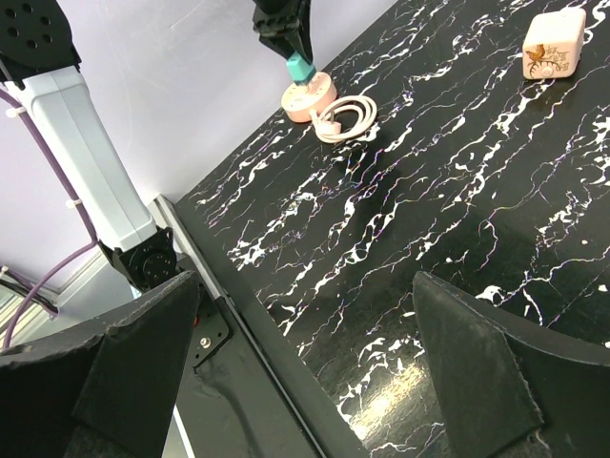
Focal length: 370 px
What depth does the camera see pixel (68, 125) at, in mm? Tell me briefly. 374 mm, roughly.
What depth does the camera see pixel (375, 351) at, in mm? Tell me briefly. 393 mm, roughly.
What depth does the camera see pixel (13, 233) at, in mm? Tell me briefly. 657 mm, roughly.
What depth does the camera see pixel (410, 49) at, in mm? Tell me briefly. 649 mm, roughly.
What depth does the camera see pixel (513, 128) at, in mm? Tell me briefly. 463 mm, roughly.
What depth does the camera see pixel (559, 347) at, in mm? Tell me briefly. 73 mm, roughly.
Range to pixel (440, 106), in mm? Answer in a sentence. That's 540 mm.
